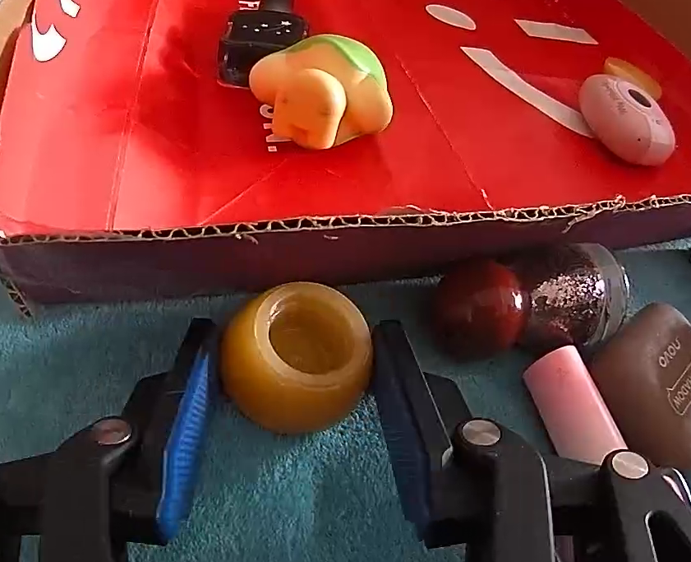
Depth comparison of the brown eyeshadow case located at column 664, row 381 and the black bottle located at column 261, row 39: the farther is the black bottle.
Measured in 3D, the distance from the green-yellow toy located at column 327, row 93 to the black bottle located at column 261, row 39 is 51 mm.
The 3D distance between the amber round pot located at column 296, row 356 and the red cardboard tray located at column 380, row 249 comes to 32 mm.
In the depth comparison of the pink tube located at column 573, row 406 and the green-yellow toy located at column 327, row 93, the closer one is the pink tube.
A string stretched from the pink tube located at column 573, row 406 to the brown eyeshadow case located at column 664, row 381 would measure 31 mm.
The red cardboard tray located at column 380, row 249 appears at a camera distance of 114 mm.
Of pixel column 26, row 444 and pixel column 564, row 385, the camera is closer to pixel column 26, row 444.
